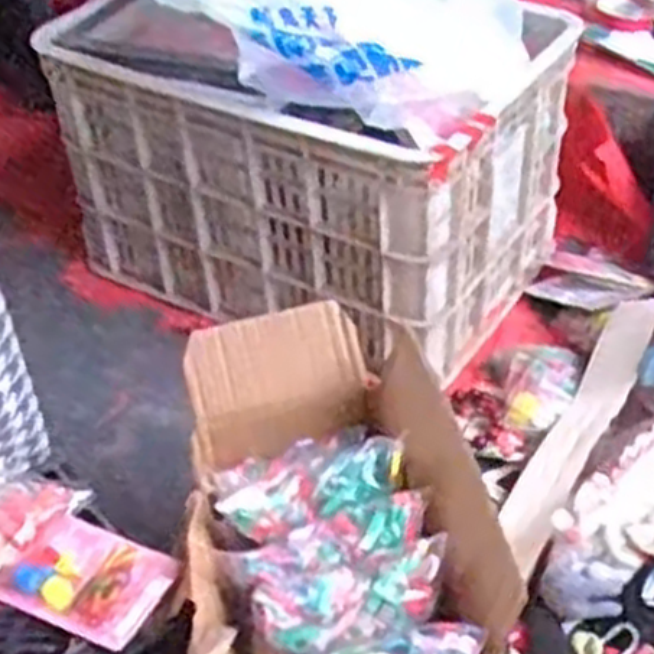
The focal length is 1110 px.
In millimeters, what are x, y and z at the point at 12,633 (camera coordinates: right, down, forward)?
(-210, 205, 768)

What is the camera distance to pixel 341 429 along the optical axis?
3.029ft

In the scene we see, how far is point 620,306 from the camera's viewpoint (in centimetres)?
115.8

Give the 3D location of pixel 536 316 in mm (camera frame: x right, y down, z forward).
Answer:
(243, -12, 1278)

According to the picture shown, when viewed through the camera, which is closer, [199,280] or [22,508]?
[22,508]

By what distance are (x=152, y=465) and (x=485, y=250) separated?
42.2 cm

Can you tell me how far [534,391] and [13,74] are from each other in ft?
3.04

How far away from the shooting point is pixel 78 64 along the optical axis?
1.14m

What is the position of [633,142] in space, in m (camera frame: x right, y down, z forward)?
(0.371, -0.224, 1.324)

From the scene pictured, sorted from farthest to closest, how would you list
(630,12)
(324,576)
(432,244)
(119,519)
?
(630,12)
(119,519)
(432,244)
(324,576)

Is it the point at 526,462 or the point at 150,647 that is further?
the point at 526,462

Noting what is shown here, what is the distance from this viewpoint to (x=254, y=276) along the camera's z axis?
123.0cm

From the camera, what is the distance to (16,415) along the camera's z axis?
2.693ft

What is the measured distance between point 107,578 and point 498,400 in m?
0.49

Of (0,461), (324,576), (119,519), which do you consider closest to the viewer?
(324,576)

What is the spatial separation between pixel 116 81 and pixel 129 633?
59.3cm

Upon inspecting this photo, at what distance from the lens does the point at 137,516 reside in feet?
3.96

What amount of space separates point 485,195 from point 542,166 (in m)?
0.17

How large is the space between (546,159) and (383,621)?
678mm

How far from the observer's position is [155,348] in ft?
4.11

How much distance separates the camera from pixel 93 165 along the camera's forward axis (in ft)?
4.10

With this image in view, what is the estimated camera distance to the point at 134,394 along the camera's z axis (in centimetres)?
124.2

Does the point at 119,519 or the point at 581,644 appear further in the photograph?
the point at 119,519
